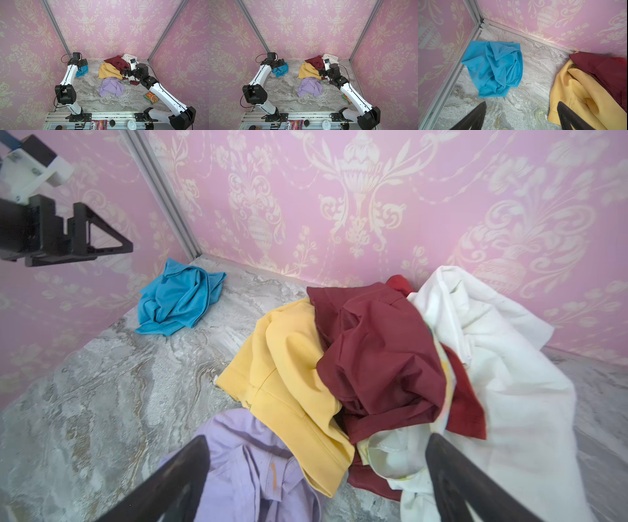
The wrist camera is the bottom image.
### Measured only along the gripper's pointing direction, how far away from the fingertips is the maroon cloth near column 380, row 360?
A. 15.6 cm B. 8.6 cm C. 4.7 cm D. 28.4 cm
A. 15.6 cm

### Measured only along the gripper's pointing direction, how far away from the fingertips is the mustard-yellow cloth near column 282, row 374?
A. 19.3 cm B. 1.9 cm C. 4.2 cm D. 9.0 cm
A. 19.3 cm

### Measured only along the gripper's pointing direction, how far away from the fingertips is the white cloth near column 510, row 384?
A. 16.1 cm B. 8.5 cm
A. 16.1 cm

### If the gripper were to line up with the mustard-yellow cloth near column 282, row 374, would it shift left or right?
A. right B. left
B. left

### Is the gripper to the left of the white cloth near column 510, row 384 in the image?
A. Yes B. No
A. Yes

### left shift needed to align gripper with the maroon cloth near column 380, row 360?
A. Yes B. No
B. No

